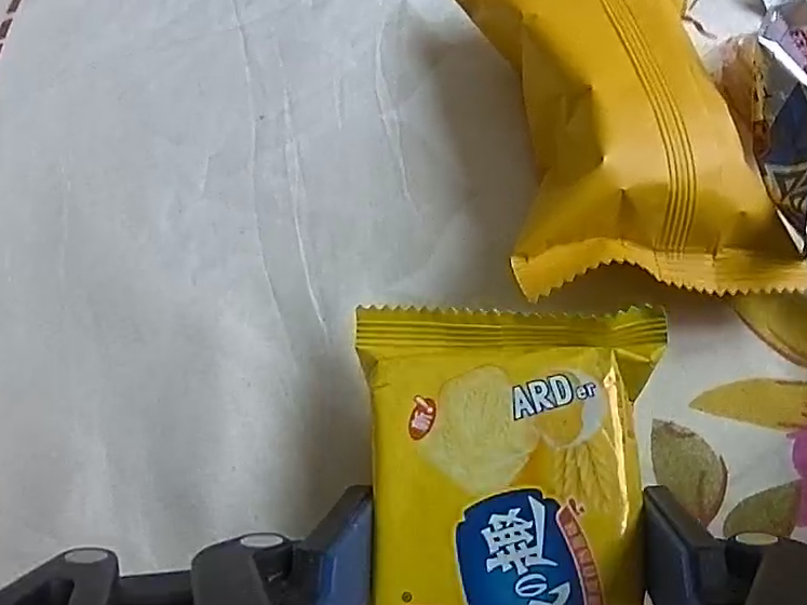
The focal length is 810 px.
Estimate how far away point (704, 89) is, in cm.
18.8
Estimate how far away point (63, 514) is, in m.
0.17
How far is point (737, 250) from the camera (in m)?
0.19
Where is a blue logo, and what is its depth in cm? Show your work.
Position in the image: (511, 542)
Edges: (466, 596), (579, 569)
Apparent size = √((579 - 466)² + (596 - 569)²) = 116 px
True size ≈ 2.0 cm
Depth = focal length × true size / apparent size = 810 × 2.0 / 116 = 14.0 cm
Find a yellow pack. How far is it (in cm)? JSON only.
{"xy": [505, 470], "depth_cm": 14.3}
